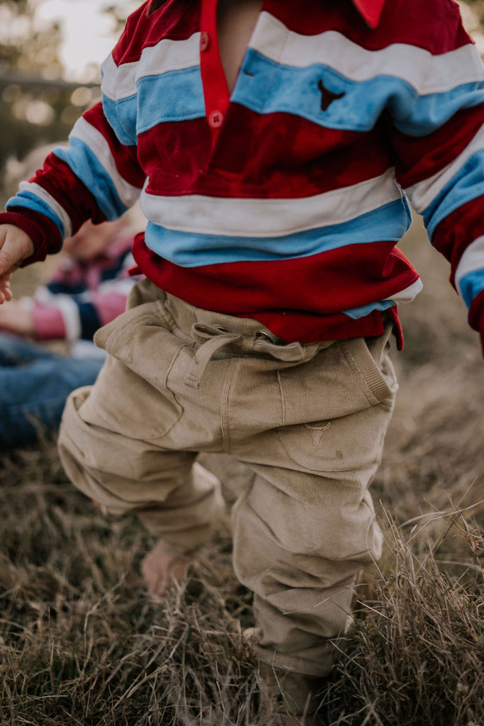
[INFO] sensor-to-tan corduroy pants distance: 0.752 m.
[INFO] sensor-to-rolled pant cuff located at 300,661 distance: 0.781 m.
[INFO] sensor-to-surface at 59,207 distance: 0.837 m.
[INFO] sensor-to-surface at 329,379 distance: 0.754 m.
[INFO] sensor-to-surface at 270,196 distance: 0.688 m.
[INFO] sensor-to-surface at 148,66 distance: 0.728 m.
